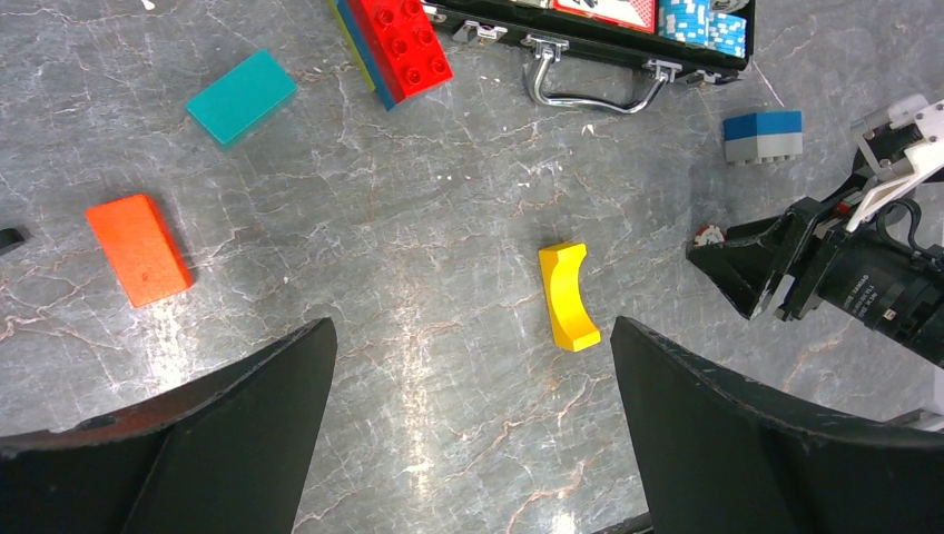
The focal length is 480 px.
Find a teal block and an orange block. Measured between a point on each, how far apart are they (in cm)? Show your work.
Teal block: pixel (254, 89), depth ≈ 24.7 cm
Orange block: pixel (129, 227), depth ≈ 22.8 cm
Difference across the image ≈ 8.9 cm
Depth difference = 24.7 - 22.8 = 1.9 cm
Distance = √(difference across the image² + depth difference²) = √(8.9² + 1.9²) = 9.1 cm
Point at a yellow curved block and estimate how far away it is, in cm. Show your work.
Location: (574, 330)
Edge pixels: (560, 243), (578, 351)
Size in pixels = √((578 - 560)² + (351 - 243)²) = 109 px
Physical size ≈ 8.0 cm
Distance from the camera = focal length · physical size / size in pixels = 480 · 8.0 / 109 = 35.2 cm
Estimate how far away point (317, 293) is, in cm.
29.2
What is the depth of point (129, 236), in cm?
22.8
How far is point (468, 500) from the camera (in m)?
0.347
